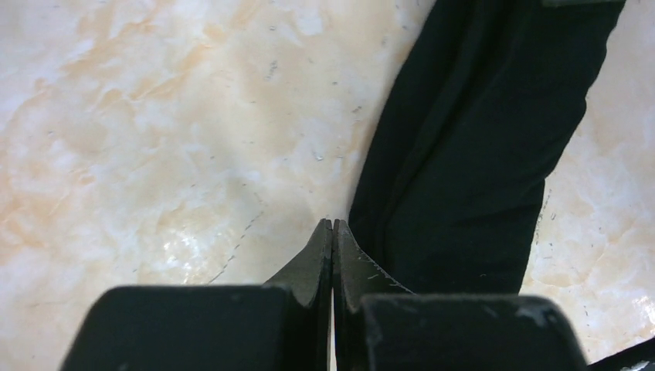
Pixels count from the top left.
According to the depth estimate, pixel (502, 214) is 0.177 m from the camera.
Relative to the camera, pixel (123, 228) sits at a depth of 0.179 m.
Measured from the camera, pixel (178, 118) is 0.177 m away.
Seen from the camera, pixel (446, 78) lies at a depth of 0.164 m.
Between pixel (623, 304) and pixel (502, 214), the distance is 0.101 m.
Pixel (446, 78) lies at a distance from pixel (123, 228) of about 0.187 m.
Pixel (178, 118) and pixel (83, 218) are 0.074 m apart.
